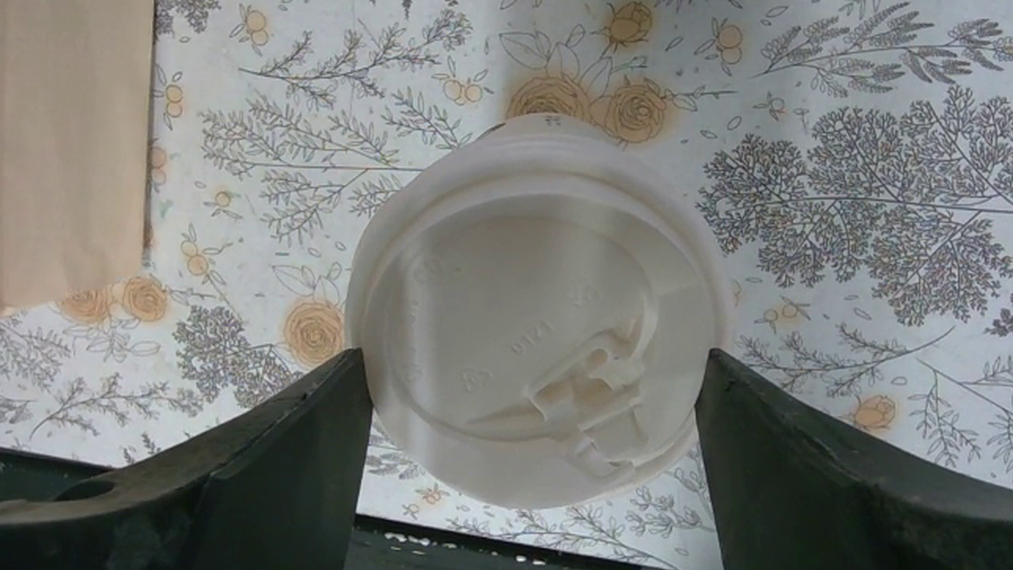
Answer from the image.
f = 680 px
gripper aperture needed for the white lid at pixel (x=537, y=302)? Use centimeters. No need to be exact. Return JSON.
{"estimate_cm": 8}
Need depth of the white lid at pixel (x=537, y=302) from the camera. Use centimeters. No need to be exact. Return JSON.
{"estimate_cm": 14}
